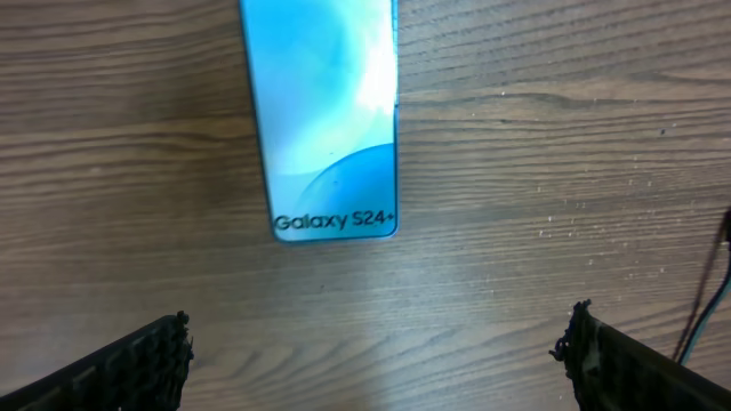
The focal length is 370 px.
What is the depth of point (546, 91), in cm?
20.6
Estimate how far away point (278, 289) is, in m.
0.24
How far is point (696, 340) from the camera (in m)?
0.28
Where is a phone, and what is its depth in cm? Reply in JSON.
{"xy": [321, 41], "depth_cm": 18.1}
